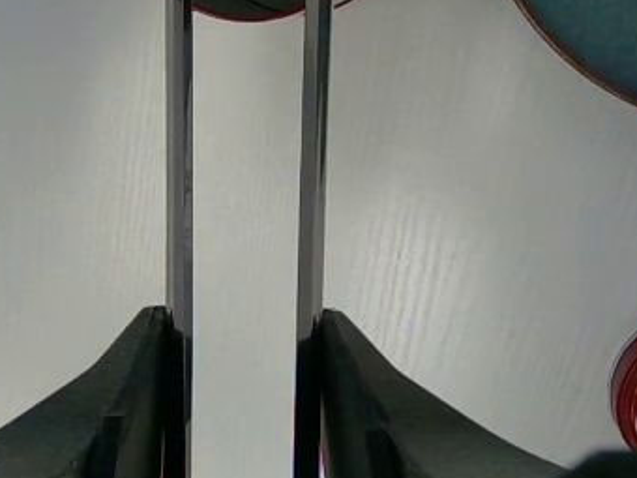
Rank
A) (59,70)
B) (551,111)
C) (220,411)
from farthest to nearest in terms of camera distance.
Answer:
(220,411)
(59,70)
(551,111)

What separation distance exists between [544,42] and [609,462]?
29.1 centimetres

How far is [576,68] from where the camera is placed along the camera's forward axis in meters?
0.274

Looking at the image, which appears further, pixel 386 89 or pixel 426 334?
pixel 426 334

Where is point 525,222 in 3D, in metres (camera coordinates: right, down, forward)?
(0.089, -0.007, 0.326)

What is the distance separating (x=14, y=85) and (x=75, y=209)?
0.217ft

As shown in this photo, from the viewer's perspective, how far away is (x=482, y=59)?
0.307m

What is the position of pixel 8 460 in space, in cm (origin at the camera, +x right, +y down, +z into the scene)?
(-3.2, 2.3, 7.3)

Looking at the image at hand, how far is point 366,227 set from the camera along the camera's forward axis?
0.337 m

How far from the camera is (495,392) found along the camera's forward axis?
353 mm

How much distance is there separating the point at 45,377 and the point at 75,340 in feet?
0.104

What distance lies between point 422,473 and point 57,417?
46 millimetres

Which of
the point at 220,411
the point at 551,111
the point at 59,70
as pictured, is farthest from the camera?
the point at 220,411

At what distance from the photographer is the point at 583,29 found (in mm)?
275

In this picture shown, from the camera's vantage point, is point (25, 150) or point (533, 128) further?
point (25, 150)

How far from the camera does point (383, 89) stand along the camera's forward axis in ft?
1.037

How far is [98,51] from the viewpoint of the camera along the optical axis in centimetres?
32.7

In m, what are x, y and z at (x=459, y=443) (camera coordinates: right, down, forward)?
(0.016, 0.023, 0.083)

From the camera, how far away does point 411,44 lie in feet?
1.012

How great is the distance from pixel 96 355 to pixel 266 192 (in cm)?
13.1

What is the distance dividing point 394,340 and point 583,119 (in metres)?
0.128

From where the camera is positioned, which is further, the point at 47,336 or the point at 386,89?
the point at 47,336

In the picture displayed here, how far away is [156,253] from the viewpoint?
356mm
